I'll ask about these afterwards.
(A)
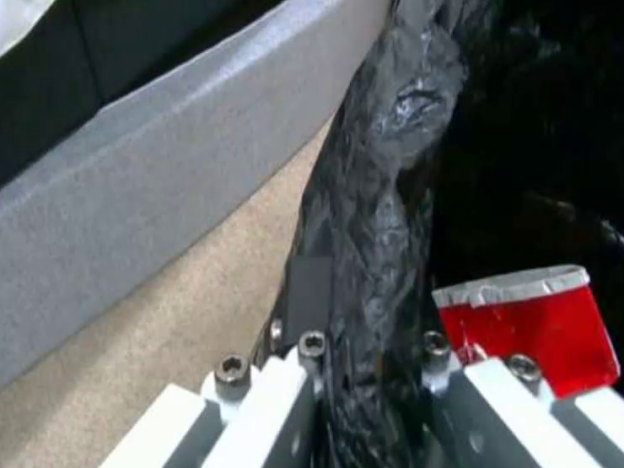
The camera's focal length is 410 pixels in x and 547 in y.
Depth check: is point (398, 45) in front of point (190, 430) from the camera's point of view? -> Nope
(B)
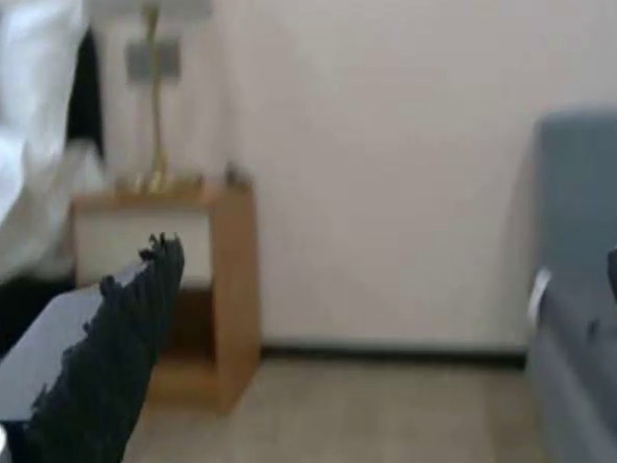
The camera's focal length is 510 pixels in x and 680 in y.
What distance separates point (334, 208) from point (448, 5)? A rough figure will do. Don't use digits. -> Five hundred thirty-nine millimetres
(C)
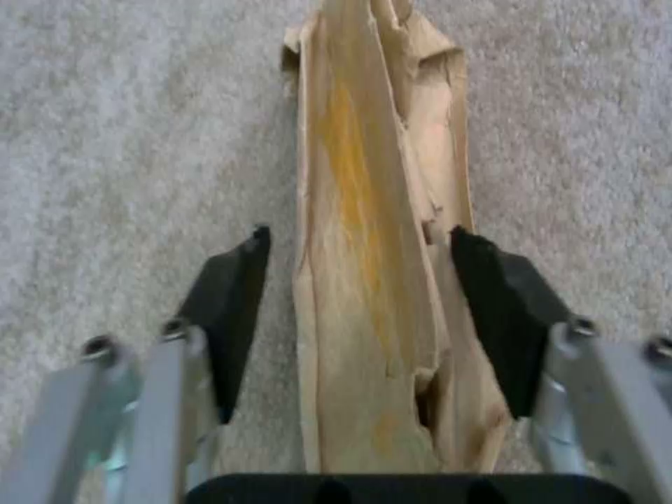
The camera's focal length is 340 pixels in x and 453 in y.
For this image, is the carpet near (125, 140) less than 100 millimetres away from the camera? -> Nope
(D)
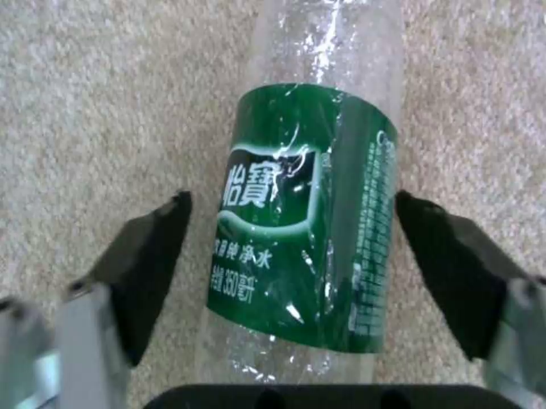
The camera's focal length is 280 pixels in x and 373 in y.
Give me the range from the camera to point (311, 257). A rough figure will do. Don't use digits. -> Ninety-three millimetres
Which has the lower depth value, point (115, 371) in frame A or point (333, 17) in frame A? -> Point (115, 371) in frame A
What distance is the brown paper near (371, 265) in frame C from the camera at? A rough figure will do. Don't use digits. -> One hundred thirteen millimetres
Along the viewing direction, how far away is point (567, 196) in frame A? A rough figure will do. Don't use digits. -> Two hundred twenty-six millimetres
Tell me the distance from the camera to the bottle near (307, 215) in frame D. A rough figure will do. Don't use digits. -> Ninety-four millimetres
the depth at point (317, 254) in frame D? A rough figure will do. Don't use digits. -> Ninety-three millimetres
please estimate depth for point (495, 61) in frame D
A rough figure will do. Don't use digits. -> One hundred forty-one millimetres
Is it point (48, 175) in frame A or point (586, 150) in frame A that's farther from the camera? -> Point (48, 175) in frame A
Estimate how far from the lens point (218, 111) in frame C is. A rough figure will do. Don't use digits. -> One hundred seventy-five millimetres
